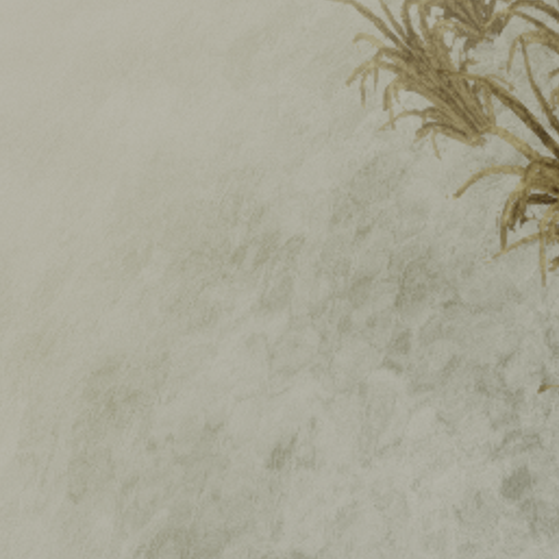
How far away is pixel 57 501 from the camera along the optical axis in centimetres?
723

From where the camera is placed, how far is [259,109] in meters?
8.69

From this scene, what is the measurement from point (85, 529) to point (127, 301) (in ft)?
8.60

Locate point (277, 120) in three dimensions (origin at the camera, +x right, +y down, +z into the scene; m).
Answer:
(-0.03, -1.97, 8.23)

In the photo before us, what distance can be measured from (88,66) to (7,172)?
3055 millimetres

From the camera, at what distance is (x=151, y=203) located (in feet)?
30.8

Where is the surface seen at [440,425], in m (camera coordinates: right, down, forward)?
(1.03, 0.89, 4.70)

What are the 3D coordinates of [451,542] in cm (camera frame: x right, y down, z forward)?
(98, 145, 429)

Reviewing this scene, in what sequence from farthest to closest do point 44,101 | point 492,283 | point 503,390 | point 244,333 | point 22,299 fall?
point 44,101, point 22,299, point 244,333, point 492,283, point 503,390

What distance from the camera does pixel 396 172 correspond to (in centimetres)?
624

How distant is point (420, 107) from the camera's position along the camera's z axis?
6475mm

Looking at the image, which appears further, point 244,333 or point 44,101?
point 44,101

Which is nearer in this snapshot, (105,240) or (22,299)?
(105,240)

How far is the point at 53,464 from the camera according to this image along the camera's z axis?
7631 millimetres

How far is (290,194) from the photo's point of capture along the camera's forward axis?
723 centimetres

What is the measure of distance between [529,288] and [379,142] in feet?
8.10

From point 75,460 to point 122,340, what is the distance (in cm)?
132

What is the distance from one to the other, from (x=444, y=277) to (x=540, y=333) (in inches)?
36.7

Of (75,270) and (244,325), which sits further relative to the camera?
(75,270)

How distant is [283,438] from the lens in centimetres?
559

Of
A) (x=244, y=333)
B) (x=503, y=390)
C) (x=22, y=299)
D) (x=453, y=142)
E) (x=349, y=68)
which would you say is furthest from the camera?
(x=22, y=299)

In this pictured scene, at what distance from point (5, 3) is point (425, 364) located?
3354cm

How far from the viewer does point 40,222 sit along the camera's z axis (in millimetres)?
11957
